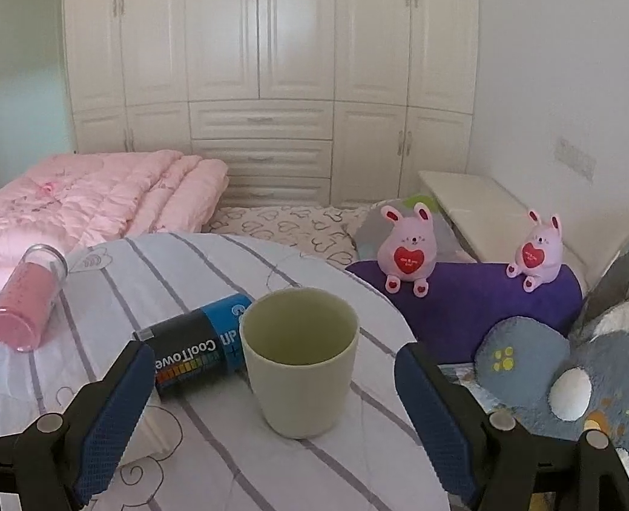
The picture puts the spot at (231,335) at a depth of 30 cm.
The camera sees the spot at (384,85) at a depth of 182 cm.
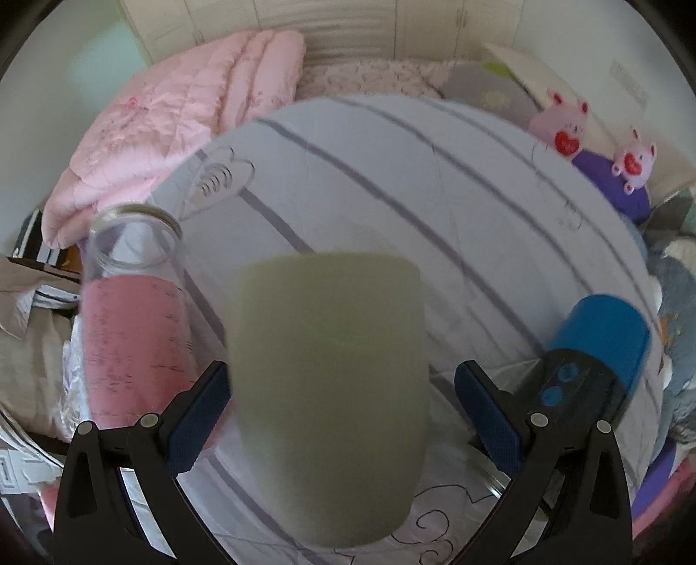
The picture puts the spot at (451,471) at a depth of 11 cm.
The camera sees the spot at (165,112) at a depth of 52 cm.
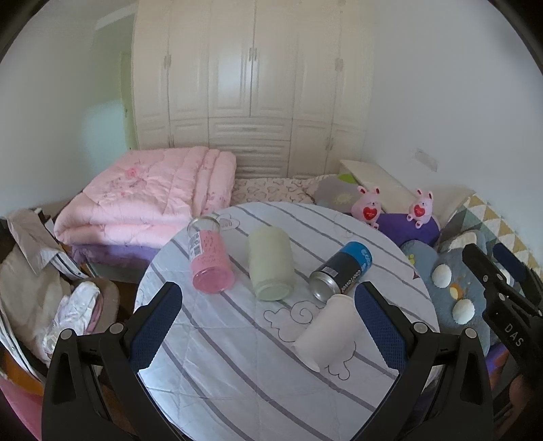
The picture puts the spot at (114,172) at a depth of 109 cm.
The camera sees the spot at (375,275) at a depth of 36 cm.
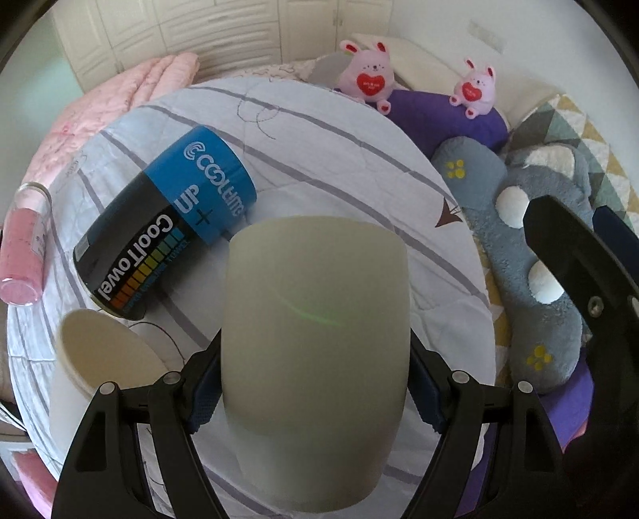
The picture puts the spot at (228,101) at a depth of 22 cm.
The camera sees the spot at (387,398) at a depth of 7 cm.
